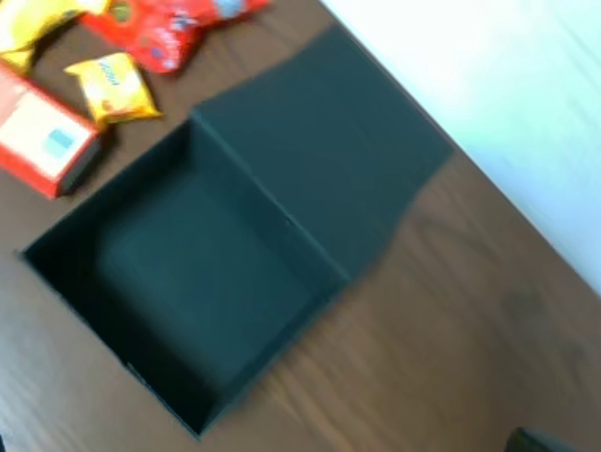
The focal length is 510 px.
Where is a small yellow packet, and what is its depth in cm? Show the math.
Location: (114, 87)
Opposite edges: (96, 60), (127, 120)
Size in the image = sqrt((127 - 96)^2 + (120 - 60)^2) = 68 px
Actual size: about 6.4 cm
Depth = focal length * actual size / size in the image = 510 * 6.4 / 68 = 48.0 cm
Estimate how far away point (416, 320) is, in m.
0.531
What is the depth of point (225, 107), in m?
0.453
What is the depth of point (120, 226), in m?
0.479
